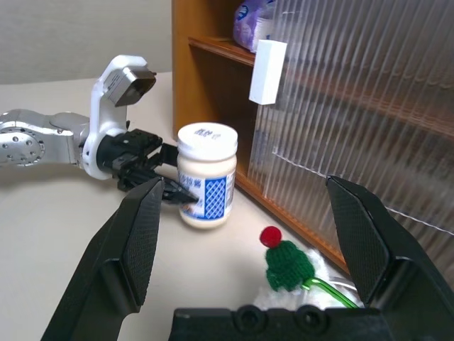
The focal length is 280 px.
the squat white plastic bottle length estimate:
106 mm.
object width the squat white plastic bottle:
53 mm.
